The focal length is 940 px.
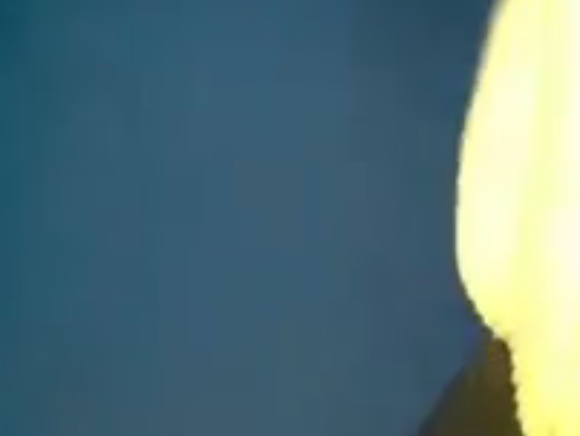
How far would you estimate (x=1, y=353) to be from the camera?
0.28 meters

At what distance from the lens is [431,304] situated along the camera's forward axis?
0.26m

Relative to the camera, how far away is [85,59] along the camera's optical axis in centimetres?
29.5

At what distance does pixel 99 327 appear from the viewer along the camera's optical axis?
27.5cm

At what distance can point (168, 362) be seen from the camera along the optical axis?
27.0cm

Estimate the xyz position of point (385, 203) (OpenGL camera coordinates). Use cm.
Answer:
(2.8, 0.4, -26.9)

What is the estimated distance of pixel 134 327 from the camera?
0.27 m

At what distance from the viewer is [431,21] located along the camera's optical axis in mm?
279

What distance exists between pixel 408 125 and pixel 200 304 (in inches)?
3.09

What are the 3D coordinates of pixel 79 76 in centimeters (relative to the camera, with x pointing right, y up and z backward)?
(-6.1, 4.2, -29.4)

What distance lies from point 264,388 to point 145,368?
0.03 m

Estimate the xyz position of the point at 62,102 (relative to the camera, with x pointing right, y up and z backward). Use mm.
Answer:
(-66, 34, -293)

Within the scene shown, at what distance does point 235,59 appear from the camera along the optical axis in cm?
28.7

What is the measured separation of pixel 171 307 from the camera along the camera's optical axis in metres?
0.27
